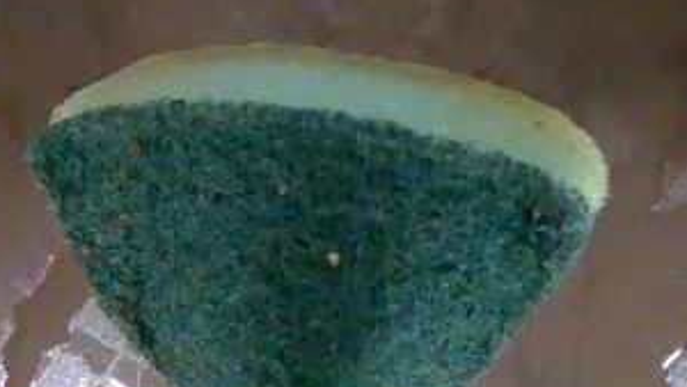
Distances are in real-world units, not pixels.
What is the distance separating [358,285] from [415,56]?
92mm

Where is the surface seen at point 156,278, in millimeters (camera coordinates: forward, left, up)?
(76, 19, -9)

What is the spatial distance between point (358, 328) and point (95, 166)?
0.032 metres

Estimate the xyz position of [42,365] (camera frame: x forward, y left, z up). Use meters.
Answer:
(0.189, 0.079, -0.045)

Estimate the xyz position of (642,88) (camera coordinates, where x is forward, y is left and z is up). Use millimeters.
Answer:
(157, -61, 21)

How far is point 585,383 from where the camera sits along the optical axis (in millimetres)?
181

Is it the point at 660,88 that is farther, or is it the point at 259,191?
the point at 660,88

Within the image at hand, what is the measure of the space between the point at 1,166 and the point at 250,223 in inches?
4.79

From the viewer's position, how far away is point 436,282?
0.076m

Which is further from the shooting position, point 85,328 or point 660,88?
point 85,328

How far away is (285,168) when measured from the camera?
72 millimetres

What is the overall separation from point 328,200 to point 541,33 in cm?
9.8

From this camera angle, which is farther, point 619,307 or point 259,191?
point 619,307

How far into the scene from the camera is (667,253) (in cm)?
16.9

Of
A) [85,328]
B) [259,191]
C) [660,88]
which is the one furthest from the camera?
[85,328]

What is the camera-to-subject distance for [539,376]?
181mm

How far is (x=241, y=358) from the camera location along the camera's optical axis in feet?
0.251

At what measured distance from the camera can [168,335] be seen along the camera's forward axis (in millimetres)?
78

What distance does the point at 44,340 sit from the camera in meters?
0.186

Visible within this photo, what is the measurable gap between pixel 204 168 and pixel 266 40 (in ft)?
0.298

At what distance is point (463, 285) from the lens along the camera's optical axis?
0.253 ft

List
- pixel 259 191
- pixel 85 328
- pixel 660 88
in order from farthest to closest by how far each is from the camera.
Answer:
1. pixel 85 328
2. pixel 660 88
3. pixel 259 191
